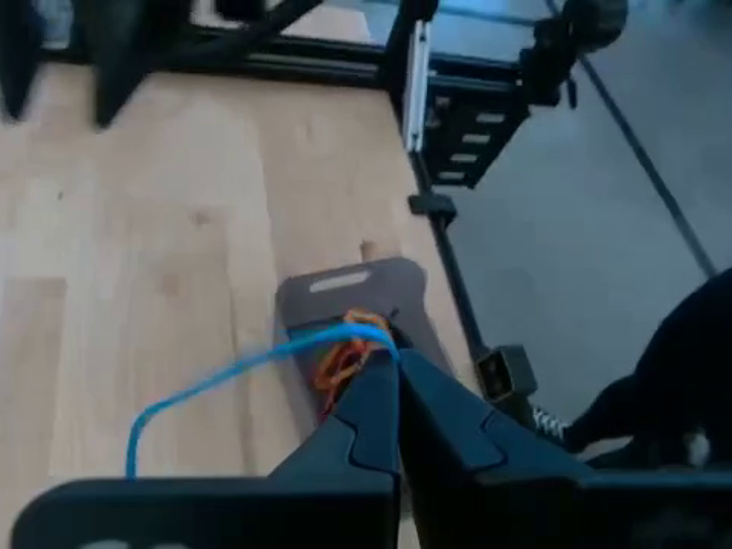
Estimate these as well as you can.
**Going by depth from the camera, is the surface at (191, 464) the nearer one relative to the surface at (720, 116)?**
Yep.

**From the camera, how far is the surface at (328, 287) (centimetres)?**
~41.9 cm.

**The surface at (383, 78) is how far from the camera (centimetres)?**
~67.2 cm.

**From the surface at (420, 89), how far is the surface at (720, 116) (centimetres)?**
~279.0 cm.

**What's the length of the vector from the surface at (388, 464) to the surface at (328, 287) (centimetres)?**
~35.9 cm.

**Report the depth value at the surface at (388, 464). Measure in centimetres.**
~6.1 cm.

